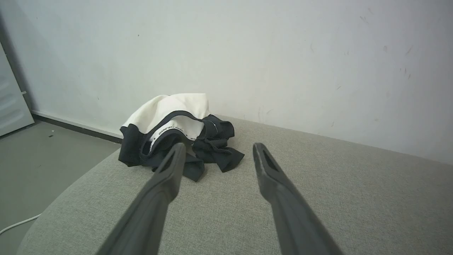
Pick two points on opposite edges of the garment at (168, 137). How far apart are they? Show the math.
True size ≈ 19.5 cm
Endpoints: (124, 137), (229, 137)
Size in the image = 229 − 124 = 105 px
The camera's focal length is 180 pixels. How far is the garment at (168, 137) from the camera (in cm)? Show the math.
Distance = focal length × true size / size in the image = 180 × 19.5 / 105 = 33.4 cm
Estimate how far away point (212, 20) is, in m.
0.59
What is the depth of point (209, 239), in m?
0.23
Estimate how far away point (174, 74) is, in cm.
72.0
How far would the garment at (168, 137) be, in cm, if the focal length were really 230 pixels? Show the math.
Distance = focal length × true size / size in the image = 230 × 19.5 / 105 = 42.7 cm
